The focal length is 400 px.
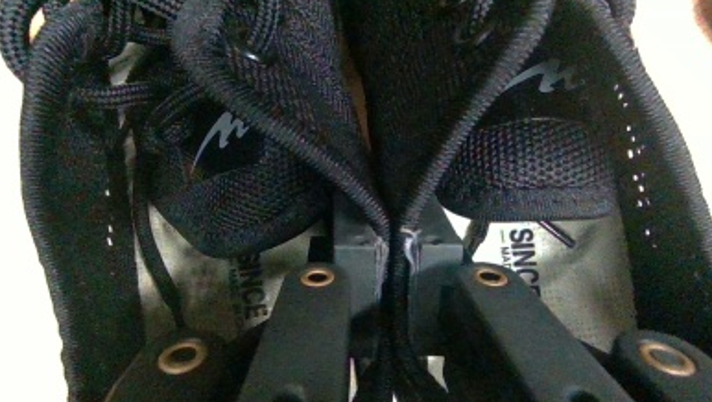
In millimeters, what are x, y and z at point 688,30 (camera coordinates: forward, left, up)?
(233, -189, 97)

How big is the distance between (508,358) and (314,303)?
3.1 cm

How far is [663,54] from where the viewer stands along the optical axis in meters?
0.230

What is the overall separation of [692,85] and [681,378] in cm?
24.3

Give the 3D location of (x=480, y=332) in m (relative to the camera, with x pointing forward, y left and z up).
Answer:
(0.064, -0.020, -0.021)

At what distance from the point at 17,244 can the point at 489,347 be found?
23.2cm

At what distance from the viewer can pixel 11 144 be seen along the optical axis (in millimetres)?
200

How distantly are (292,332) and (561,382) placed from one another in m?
0.037

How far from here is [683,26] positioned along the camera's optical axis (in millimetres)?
233

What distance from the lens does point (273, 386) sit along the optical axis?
50 millimetres

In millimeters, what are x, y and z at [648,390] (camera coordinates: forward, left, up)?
(54, -39, -25)

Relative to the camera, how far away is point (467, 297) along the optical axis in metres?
0.069

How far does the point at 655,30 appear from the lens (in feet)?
0.761

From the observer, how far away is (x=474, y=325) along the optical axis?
66 mm

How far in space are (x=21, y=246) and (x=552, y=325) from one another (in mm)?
238

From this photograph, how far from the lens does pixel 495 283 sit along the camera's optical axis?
7.3 centimetres

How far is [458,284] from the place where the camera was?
7.3cm
